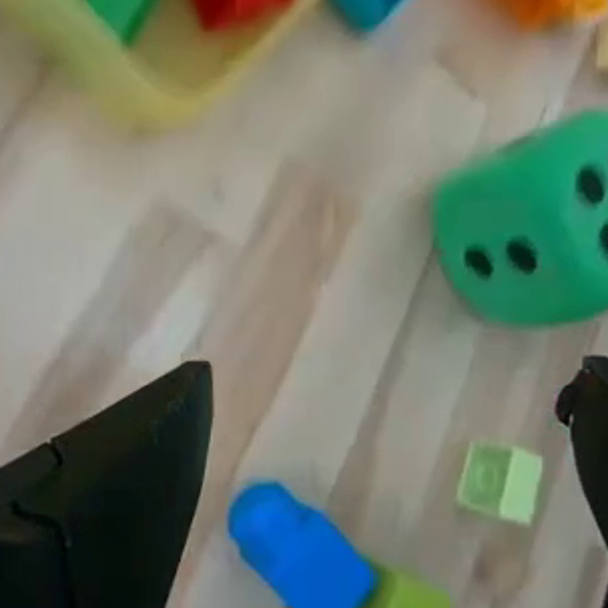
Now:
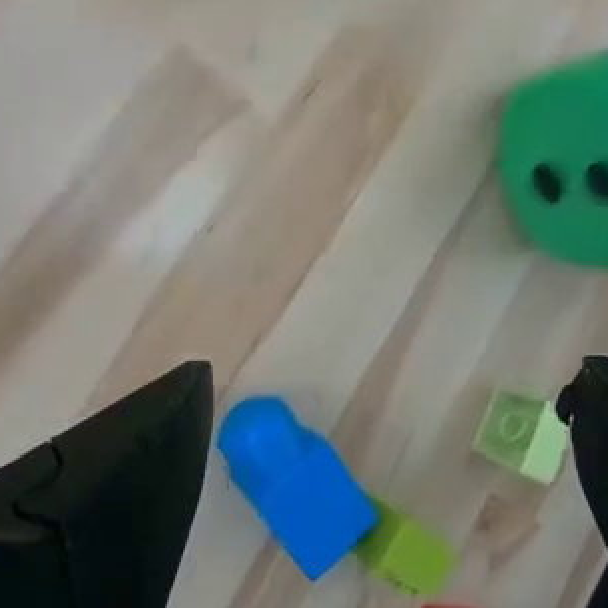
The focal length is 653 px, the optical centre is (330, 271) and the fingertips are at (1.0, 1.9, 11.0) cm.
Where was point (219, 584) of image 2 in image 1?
out of view
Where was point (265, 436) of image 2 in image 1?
[269, 517]
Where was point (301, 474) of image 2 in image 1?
[304, 547]
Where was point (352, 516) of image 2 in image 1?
[353, 580]
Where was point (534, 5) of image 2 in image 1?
[447, 114]
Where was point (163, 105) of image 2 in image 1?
[150, 246]
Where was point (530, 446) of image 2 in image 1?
[504, 493]
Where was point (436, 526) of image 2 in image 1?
[434, 581]
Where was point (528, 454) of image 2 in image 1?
[503, 501]
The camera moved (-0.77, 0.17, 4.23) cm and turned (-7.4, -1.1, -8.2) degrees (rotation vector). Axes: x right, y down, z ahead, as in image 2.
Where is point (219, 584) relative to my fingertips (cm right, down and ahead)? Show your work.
Same point in image 1: out of view, so can't triangulate
Depth by eye ≈ 23.6 cm
Right of the camera = (x - centre x) · depth / focal length = (219 - 330) · 23.6 / 653 = -4.0 cm
Down from the camera = (y - centre y) · depth / focal length = (584 - 271) · 23.6 / 653 = 11.3 cm
Offset = (right, down, depth) - fingertips = (-4.0, 11.3, 23.6) - (1.0, 1.9, 11.0) = (-5.0, 9.4, 12.6) cm
Would the fingertips close on that exact spot? no
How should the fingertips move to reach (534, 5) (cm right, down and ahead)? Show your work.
Same point in image 1: (447, 114)
Lens distortion: small
Corrected for the turn = (447, 114) rotated by (7.4, 1.1, 8.2) degrees = (493, 41)
Shift in x = 493 - 534 = -41 px
Pixels from centre = 493 - 330 = 163 px
Depth = (focal length · move right - pixels from centre · move ahead) / shift = (653 · (-0.77) - 163 · 4.23) / (-41) = (-502.81 - 689.49) / (-41) = -1192.3 / (-41) = 29.1 cm
Right of the camera ≈ 9.2 cm
Down from the camera ≈ -11.9 cm
Offset = (right, down, depth) - fingertips = (9.2, -11.9, 29.1) - (1.0, 1.9, 11.0) = (8.2, -13.8, 18.1) cm
Would the fingertips close on that exact spot? no
